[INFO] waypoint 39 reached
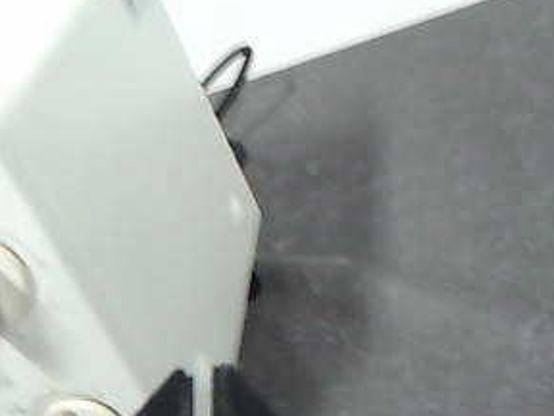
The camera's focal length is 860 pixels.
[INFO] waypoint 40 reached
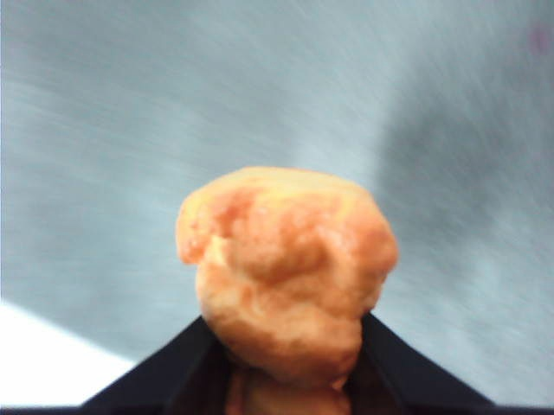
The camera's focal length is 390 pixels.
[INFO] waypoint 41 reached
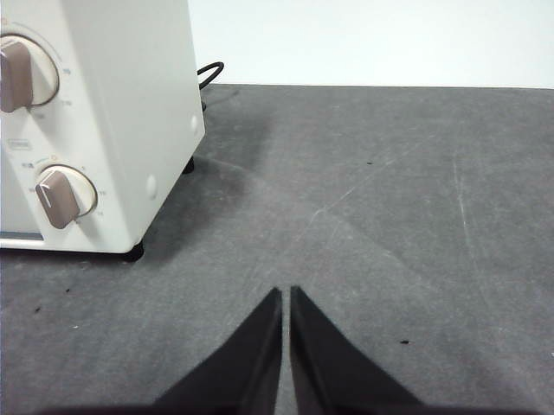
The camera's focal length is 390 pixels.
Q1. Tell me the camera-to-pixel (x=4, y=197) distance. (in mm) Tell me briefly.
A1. 258mm.

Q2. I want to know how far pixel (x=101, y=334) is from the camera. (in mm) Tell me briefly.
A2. Roughly 250mm from the viewpoint.

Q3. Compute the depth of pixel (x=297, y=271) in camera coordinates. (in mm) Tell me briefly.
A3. Close to 296mm.

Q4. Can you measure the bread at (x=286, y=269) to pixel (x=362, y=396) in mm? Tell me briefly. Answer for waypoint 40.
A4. Around 37mm, point to point.

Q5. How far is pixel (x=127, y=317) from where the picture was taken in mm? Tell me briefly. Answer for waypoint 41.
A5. Its depth is about 261mm.

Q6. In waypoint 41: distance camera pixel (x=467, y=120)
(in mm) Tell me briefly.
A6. Somewhere near 545mm.

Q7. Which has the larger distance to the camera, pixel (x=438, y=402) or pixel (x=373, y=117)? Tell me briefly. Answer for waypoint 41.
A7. Pixel (x=373, y=117), by depth.

